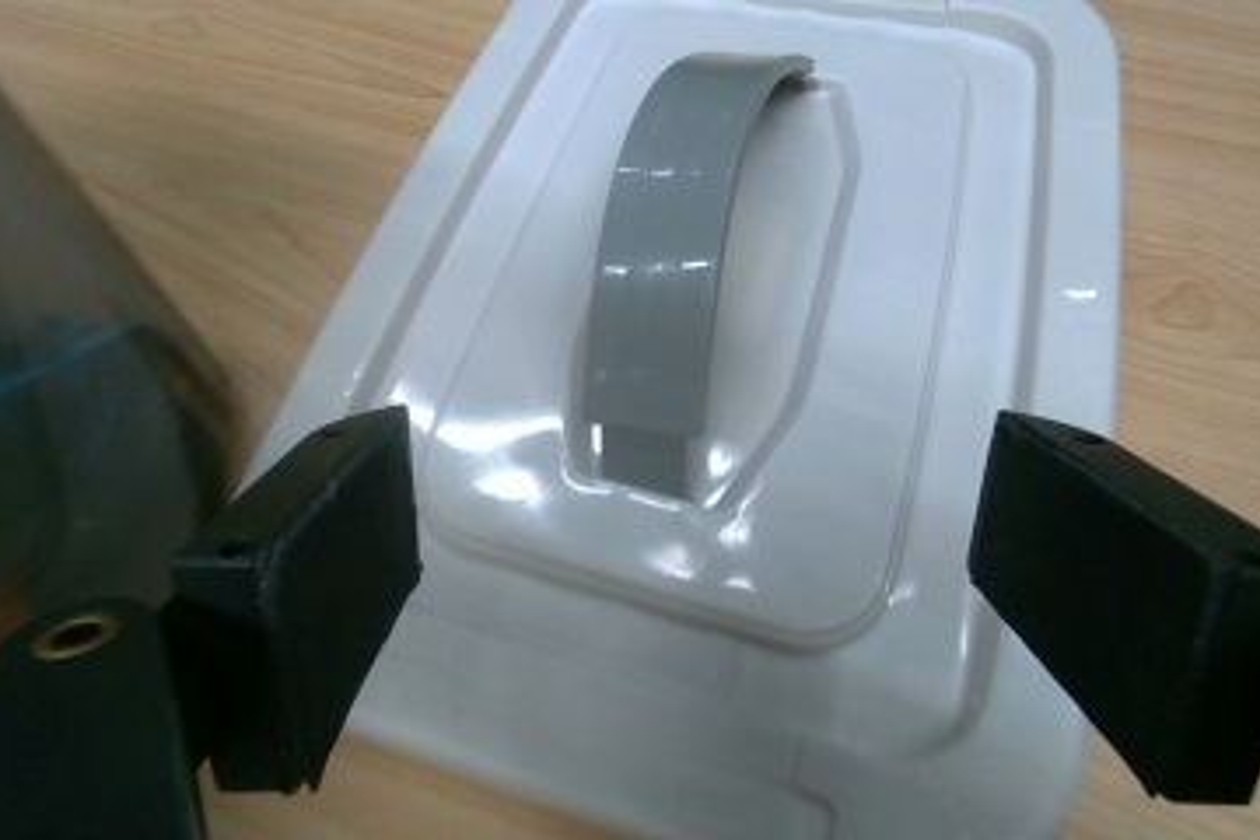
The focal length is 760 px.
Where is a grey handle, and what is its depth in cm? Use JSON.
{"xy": [673, 299], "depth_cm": 13.8}
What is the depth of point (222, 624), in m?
0.066
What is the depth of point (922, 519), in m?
0.156
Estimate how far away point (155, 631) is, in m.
0.062
